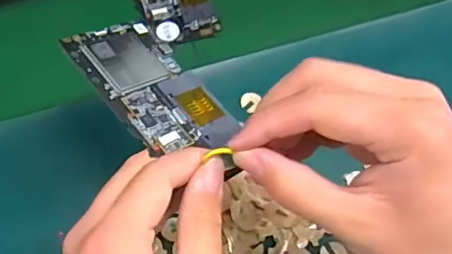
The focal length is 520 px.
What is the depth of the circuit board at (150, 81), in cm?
31.0
